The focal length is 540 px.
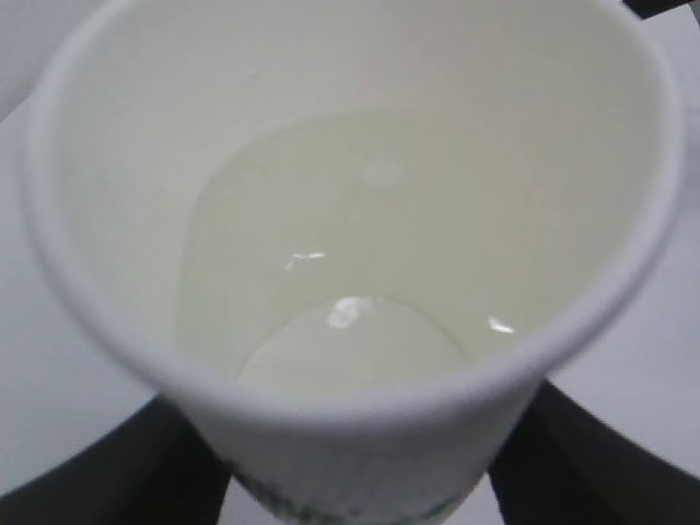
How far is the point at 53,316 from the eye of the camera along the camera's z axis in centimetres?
31.7

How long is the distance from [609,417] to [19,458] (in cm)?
28.1

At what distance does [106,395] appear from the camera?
0.917 feet

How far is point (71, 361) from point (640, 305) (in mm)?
311

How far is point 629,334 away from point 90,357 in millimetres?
289

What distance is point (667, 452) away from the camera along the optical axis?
9.54 inches

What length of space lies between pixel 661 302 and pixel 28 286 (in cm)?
36.9

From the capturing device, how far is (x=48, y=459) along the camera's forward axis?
0.847 feet

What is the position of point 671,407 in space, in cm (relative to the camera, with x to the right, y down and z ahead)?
(15.1, 7.7, 25.6)

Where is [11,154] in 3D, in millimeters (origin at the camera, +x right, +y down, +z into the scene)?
(-269, -72, 432)

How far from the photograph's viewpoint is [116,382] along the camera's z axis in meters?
0.284

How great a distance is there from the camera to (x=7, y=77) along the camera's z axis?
501mm

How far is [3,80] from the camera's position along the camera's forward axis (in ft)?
1.636

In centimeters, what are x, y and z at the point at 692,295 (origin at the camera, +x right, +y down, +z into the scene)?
(18.8, 2.8, 29.8)

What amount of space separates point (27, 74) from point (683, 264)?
0.565m

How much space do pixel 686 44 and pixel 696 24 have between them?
1.92 inches

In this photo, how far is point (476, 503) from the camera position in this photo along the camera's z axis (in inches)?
9.15

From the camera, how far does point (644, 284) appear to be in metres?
0.298
